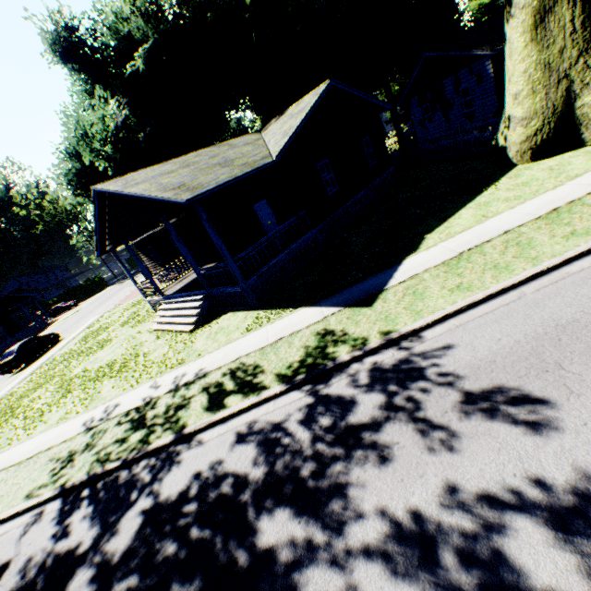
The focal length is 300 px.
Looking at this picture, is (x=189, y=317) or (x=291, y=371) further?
(x=189, y=317)

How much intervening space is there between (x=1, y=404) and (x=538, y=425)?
22799 millimetres

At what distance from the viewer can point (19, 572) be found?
17.2 feet

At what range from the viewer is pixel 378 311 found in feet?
23.7

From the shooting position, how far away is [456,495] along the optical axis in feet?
11.1

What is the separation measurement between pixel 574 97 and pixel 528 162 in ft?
7.28

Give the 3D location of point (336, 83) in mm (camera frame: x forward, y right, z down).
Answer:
(14969, 2082, -10735)

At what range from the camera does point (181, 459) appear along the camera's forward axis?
5953 millimetres

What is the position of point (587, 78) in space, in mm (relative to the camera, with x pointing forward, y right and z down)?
(9797, 9690, -7210)

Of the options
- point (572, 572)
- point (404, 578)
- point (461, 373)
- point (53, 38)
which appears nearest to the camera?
point (572, 572)

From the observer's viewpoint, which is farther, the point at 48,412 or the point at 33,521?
the point at 48,412

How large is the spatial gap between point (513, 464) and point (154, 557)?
5074 mm

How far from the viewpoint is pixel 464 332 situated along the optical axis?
550cm

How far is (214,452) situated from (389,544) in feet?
11.8

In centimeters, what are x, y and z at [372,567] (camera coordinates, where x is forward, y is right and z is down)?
(315, 82, 290)

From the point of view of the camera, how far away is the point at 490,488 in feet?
10.8

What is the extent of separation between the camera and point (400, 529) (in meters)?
3.33

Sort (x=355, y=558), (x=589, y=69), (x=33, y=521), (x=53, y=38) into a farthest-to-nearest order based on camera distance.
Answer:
(x=53, y=38), (x=589, y=69), (x=33, y=521), (x=355, y=558)

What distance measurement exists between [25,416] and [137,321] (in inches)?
286

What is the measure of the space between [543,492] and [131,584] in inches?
212

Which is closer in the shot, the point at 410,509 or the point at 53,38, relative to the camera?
the point at 410,509

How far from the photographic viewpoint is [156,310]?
18.2 meters

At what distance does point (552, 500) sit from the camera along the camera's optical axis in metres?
2.98
